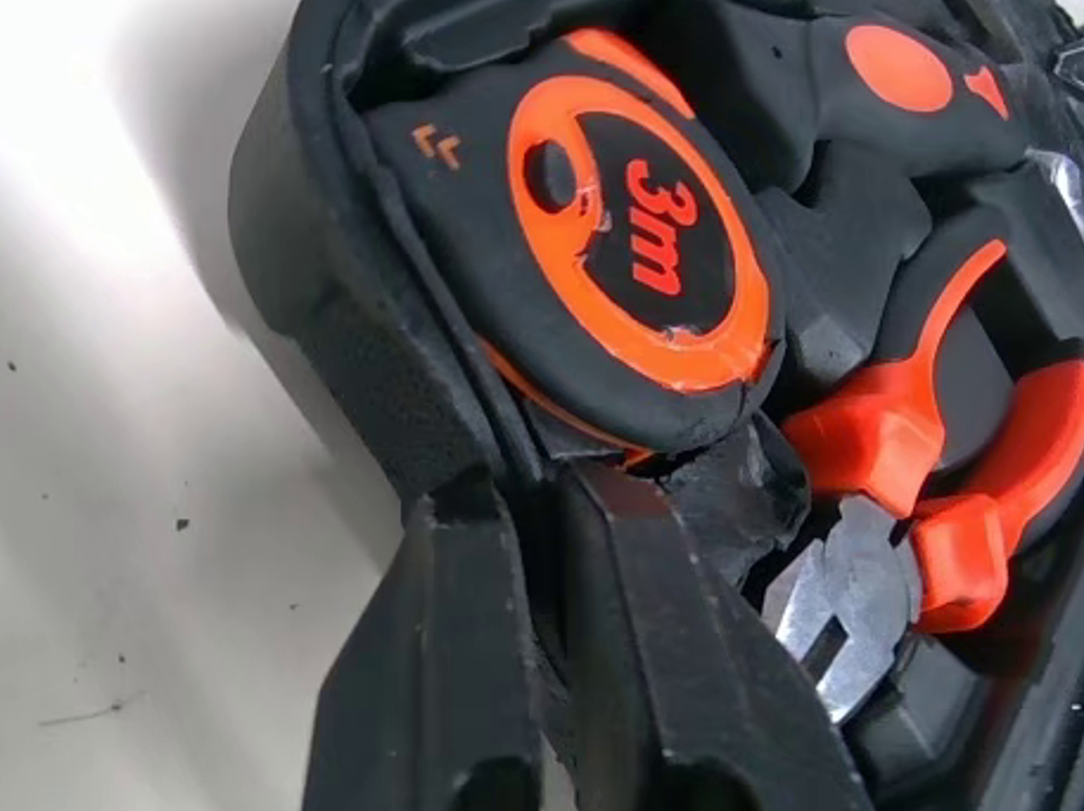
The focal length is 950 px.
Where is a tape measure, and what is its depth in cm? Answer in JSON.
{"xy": [598, 240], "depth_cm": 10.9}
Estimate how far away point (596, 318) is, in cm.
10.5
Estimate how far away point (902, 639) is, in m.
0.135
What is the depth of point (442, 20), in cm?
11.5
